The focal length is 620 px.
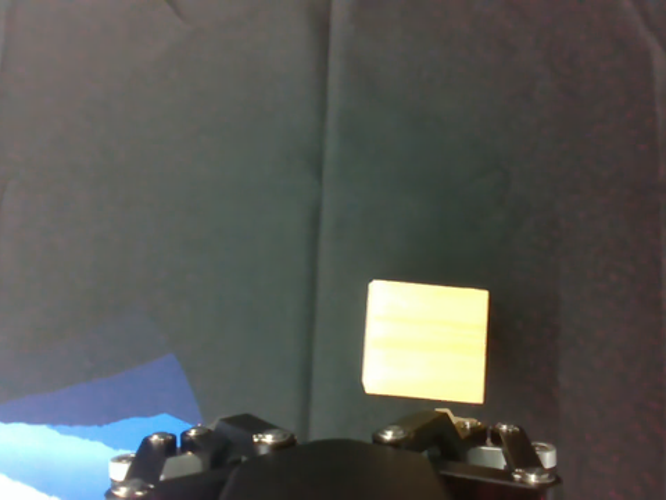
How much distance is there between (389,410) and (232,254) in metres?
0.136

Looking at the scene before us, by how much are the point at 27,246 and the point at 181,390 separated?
0.131 m

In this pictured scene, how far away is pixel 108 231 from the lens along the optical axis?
39.4cm

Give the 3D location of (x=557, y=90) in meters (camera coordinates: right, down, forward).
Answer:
(0.143, -0.102, 0.398)

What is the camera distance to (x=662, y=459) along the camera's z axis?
374 millimetres

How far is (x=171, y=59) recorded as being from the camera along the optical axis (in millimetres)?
404

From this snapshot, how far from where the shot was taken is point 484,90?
0.399m

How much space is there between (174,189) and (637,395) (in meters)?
0.311

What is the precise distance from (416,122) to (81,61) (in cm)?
21.8

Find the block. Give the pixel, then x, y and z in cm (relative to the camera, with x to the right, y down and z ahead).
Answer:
(426, 340), at (4.9, 4.7, 32.7)

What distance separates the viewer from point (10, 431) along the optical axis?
15.12 inches

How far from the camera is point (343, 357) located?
384 millimetres

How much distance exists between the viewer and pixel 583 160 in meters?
0.394

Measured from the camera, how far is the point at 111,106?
1.318ft

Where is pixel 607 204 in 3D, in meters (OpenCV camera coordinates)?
(0.172, -0.028, 0.390)
